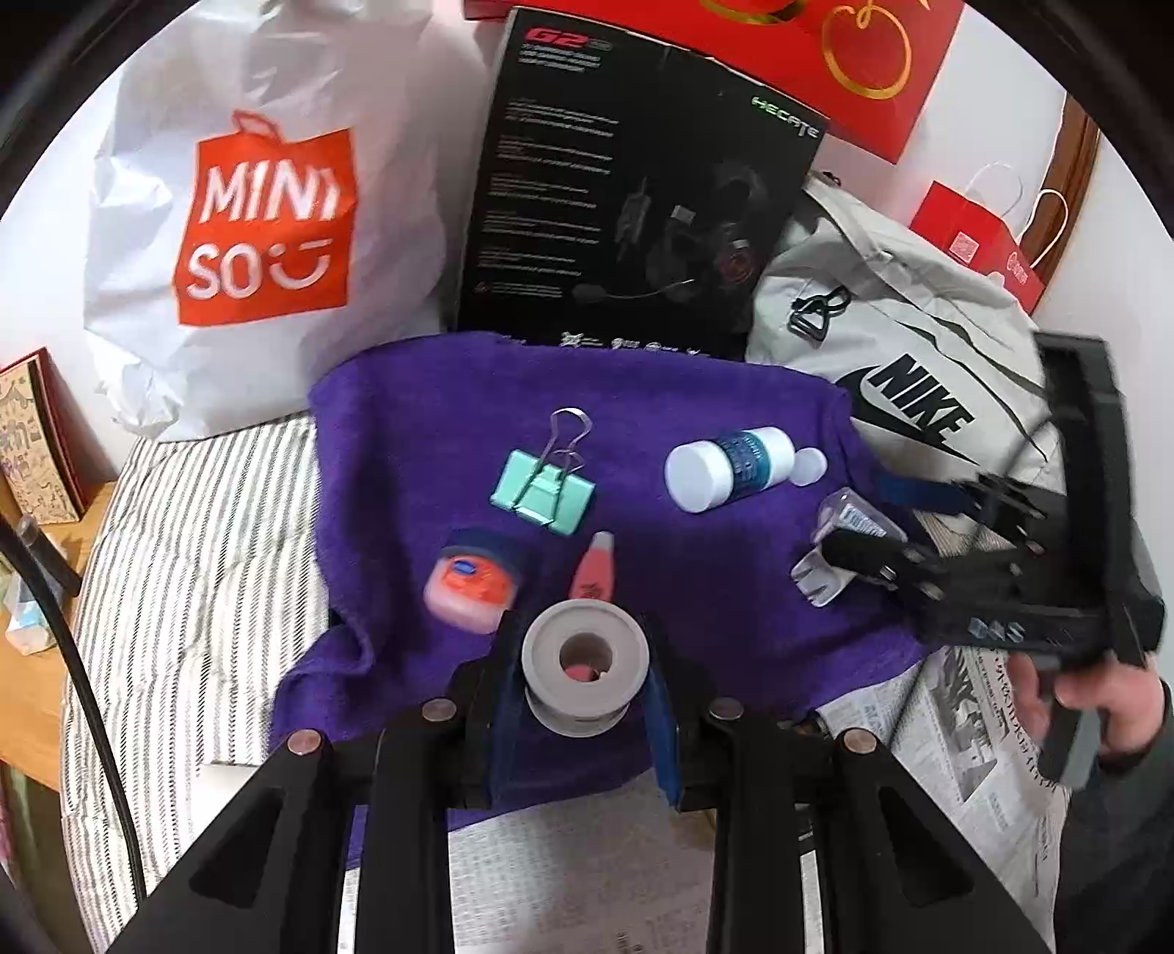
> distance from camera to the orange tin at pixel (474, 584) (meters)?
0.163m
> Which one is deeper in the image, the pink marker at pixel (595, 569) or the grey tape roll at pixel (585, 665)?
The pink marker
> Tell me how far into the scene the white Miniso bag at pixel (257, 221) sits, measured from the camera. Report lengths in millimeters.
113mm
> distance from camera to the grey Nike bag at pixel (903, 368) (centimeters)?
27.0cm
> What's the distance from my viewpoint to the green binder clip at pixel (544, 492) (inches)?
8.1in
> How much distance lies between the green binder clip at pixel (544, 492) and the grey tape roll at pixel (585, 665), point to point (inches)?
4.4in
